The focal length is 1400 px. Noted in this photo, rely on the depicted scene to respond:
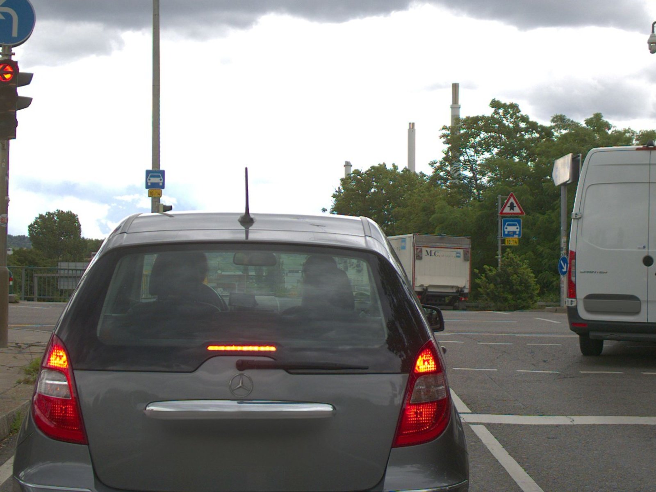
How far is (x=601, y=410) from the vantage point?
1215 cm

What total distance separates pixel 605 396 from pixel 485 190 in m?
60.4

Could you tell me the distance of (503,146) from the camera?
74.5 metres

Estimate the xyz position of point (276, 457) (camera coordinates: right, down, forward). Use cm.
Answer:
(-19, 76, 507)

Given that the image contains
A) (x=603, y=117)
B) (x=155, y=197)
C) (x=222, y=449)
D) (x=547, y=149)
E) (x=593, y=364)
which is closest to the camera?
(x=222, y=449)

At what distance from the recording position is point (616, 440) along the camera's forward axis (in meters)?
10.3

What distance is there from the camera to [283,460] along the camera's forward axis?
5.04 meters

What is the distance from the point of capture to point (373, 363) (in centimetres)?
527

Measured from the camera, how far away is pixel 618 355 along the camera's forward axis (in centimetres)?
1827

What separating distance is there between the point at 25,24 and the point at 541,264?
139 feet

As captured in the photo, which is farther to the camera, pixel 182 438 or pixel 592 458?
pixel 592 458

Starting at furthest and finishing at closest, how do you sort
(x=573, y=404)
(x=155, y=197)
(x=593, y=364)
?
(x=155, y=197), (x=593, y=364), (x=573, y=404)

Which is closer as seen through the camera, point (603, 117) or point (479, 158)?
point (603, 117)

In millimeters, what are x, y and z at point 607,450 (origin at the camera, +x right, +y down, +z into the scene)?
(1954, 1418, 9837)

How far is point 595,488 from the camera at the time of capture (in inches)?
331

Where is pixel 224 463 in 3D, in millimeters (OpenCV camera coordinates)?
(-371, 776, 5052)

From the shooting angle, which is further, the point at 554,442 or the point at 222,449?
the point at 554,442

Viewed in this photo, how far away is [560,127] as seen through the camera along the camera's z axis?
73.9 metres

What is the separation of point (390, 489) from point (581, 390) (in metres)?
9.08

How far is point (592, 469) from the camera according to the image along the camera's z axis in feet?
29.9

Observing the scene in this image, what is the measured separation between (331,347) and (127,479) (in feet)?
2.89

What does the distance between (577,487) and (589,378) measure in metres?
6.81

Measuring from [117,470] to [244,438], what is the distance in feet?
1.54
